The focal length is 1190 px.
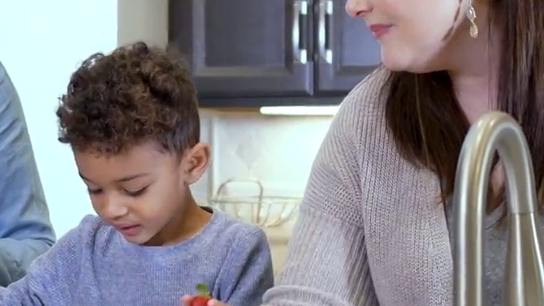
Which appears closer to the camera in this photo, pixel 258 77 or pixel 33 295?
pixel 33 295

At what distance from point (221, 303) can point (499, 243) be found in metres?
0.31

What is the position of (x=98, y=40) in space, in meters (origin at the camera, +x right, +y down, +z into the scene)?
(-0.46, -0.30, 3.15)

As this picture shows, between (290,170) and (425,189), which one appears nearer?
(425,189)

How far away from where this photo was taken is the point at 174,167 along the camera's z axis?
173 cm

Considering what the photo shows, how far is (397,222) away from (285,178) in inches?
81.2

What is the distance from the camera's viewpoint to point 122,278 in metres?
1.72

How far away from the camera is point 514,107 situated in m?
1.33

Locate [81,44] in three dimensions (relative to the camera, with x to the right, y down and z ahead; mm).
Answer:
(-508, -291, 3170)

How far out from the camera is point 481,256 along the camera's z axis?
0.87m

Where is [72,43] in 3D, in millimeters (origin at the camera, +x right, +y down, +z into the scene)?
(-534, -294, 3180)

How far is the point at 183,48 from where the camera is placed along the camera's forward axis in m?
3.18

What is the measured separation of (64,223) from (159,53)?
140 cm

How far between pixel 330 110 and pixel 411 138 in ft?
6.36

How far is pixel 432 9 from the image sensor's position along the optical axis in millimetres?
1299

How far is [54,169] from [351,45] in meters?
0.86

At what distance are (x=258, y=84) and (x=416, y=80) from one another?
5.69 feet

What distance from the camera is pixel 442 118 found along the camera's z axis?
54.9 inches

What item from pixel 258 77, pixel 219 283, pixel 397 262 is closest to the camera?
pixel 397 262

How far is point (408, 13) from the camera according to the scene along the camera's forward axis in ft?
4.23

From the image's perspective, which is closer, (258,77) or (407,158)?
(407,158)

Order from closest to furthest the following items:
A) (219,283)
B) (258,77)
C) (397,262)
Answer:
(397,262) < (219,283) < (258,77)

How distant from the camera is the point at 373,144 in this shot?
1419 millimetres
